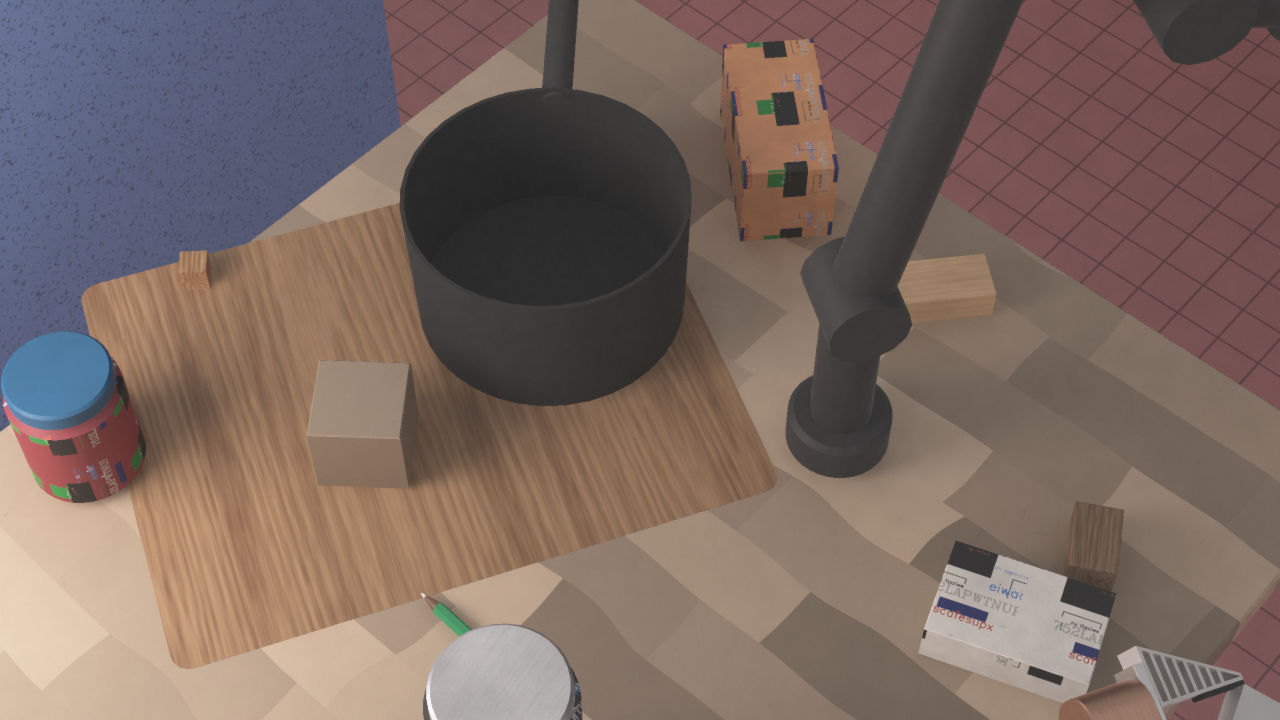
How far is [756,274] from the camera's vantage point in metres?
1.503

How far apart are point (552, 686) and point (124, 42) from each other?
86.1 cm

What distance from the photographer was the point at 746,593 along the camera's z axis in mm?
1345

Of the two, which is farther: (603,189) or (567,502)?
(603,189)

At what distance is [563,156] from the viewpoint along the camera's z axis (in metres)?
1.508

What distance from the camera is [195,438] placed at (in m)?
1.418

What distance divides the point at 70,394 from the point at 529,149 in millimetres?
383

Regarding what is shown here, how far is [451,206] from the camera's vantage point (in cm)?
149.9

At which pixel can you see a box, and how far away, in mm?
(778,140), 1479 mm

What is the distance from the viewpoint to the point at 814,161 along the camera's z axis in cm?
146.7

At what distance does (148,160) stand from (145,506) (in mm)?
566

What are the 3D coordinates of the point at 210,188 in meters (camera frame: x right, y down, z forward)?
(-0.411, -0.164, 1.956)

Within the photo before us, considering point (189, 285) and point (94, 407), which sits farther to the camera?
point (189, 285)

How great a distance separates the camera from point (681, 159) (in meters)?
1.416

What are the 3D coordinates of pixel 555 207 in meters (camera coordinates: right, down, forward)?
(-0.064, -0.115, 1.536)

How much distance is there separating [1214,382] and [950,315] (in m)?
0.191

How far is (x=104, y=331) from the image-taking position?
1.473 m

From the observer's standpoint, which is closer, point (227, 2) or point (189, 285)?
point (189, 285)

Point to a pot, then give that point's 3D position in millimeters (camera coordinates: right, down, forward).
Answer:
(548, 237), at (-68, -91, 1519)
